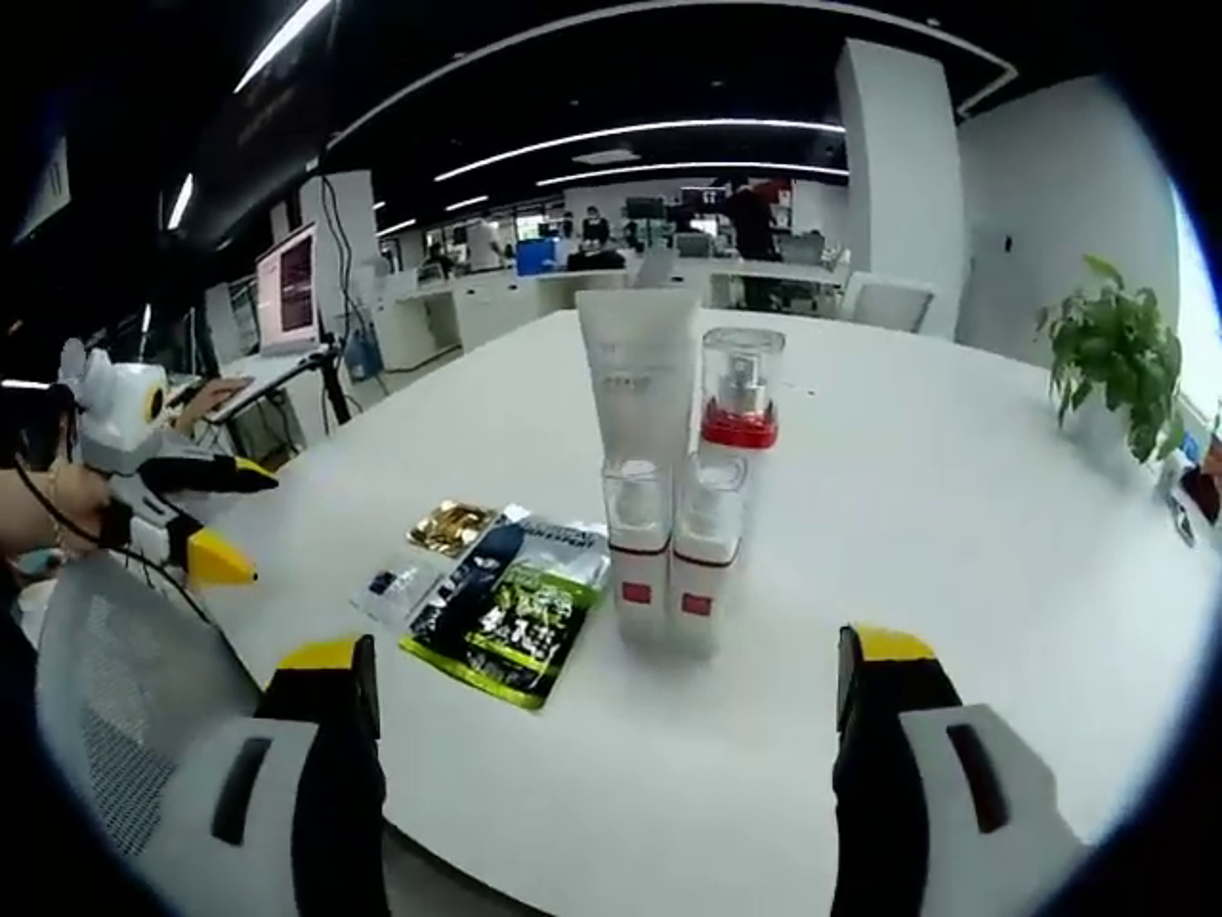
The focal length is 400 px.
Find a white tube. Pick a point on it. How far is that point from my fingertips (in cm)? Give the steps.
Where the fingertips would meet: pixel (640, 624), depth ≈ 12.8 cm
White tube: pixel (638, 333), depth ≈ 18.5 cm
Forward = object depth - fingertip depth = 18.5 - 12.8 = 5.7 cm
Right of the fingertips ≈ 0.4 cm
Down from the fingertips ≈ -11.5 cm
Total distance = sqrt(forward^2 + right^2 + down^2) = sqrt(5.7^2 + 0.4^2 + (-11.5)^2) = 12.8 cm
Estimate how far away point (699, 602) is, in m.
0.18
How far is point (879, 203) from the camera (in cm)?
172.8
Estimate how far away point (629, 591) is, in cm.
19.8
